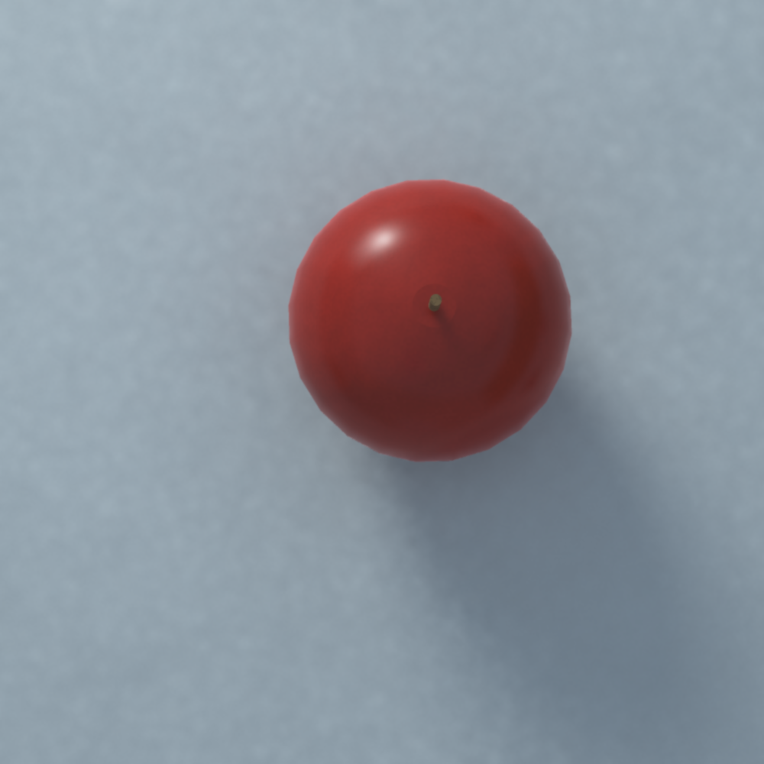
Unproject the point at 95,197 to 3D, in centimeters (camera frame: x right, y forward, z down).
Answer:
(-7.5, 41.3, -4.8)

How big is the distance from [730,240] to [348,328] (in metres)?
0.118

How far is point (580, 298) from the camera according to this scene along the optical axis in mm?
411

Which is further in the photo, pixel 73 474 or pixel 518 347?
pixel 73 474

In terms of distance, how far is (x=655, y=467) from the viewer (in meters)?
0.408

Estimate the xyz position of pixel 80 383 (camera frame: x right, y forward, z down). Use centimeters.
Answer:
(-7.8, 40.9, 0.0)

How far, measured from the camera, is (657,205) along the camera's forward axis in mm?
413

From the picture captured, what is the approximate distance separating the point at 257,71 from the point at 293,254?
0.050 metres

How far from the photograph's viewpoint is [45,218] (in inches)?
16.24

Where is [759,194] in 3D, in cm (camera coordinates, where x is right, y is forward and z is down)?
(9.8, 41.3, -4.9)

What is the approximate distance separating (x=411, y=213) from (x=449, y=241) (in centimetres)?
1.2

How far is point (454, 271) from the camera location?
0.350 metres

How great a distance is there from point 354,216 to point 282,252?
5.3 cm

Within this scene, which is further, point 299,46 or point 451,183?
point 299,46

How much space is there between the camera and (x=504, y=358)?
352mm

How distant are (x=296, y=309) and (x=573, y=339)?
8.2cm

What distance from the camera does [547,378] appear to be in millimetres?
365

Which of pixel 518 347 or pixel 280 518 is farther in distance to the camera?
pixel 280 518

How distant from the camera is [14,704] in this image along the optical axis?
1.323 feet

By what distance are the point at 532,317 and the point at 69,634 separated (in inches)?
5.79

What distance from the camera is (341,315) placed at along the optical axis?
0.353 m
